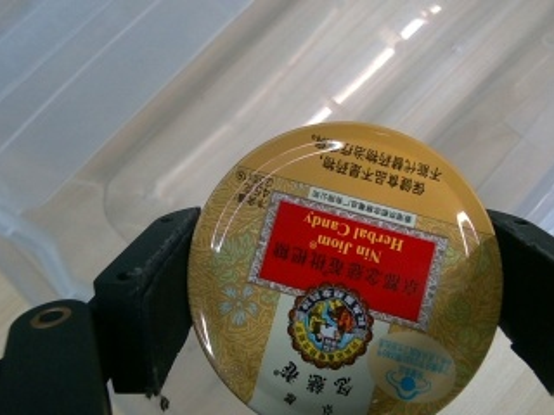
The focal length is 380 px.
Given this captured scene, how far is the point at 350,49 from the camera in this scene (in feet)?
0.796

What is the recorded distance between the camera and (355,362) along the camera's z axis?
2.97 inches

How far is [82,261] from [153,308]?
0.632ft

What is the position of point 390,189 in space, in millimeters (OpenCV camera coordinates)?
(24, -4, 78)

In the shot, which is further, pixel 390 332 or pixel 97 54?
pixel 97 54

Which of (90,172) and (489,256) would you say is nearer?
(489,256)

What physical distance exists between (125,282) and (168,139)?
19.2cm

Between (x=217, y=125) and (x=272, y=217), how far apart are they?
17.6cm

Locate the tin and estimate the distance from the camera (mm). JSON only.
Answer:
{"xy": [345, 277], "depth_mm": 77}

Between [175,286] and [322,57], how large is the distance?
8.13 inches

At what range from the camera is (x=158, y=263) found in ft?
0.241

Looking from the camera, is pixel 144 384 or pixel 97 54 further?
pixel 97 54

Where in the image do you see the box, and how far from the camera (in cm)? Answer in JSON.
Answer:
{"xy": [198, 95], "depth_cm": 24.8}

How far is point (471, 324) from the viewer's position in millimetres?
75

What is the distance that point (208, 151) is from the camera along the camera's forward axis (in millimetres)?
240

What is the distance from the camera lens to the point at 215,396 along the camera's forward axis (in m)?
0.214

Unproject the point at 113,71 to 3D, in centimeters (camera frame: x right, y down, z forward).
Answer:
(-10.9, -9.1, 25.8)

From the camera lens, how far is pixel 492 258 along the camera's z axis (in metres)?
0.076

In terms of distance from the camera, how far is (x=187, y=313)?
0.086m
